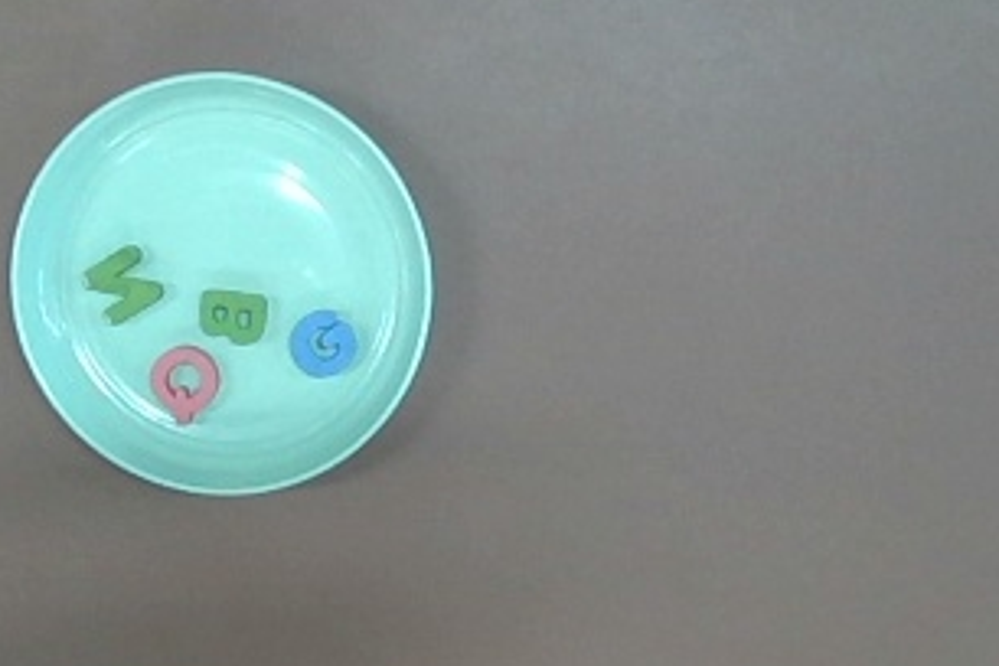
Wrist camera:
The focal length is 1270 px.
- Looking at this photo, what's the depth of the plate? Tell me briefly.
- The plate lies at roughly 24 in from the camera.
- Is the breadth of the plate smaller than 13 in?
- yes
